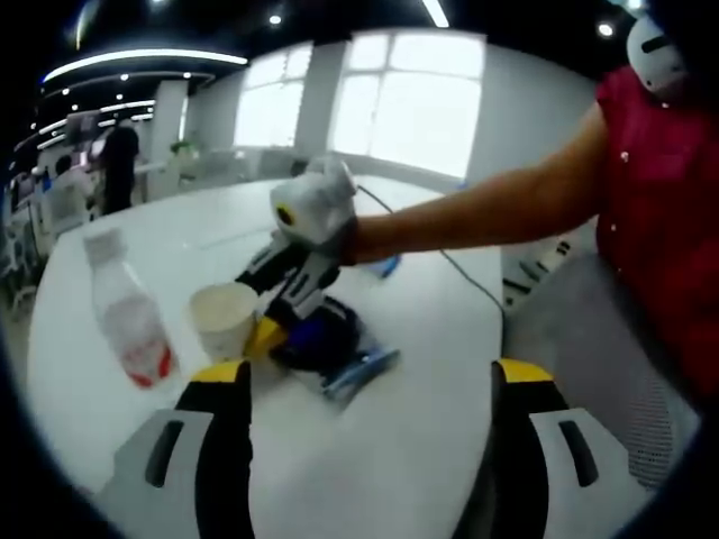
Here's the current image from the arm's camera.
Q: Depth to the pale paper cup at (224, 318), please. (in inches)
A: 6.6 in
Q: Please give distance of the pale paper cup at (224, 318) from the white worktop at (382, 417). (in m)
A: 0.170 m
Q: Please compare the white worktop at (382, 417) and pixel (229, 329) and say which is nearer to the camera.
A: Pixel (229, 329)
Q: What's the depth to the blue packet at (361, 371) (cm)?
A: 22.5 cm
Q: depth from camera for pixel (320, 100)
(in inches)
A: 103.1 in
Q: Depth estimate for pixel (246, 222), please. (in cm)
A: 58.2 cm
